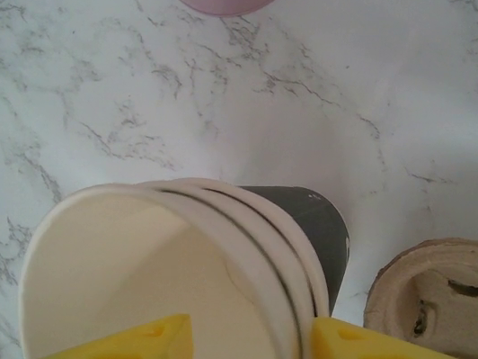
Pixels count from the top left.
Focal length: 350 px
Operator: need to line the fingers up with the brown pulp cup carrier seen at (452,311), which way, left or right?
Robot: right
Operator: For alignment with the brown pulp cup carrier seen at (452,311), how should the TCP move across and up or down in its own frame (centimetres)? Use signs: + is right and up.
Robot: [10.7, -6.3]
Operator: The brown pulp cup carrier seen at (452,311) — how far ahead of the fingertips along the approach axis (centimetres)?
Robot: 7.7
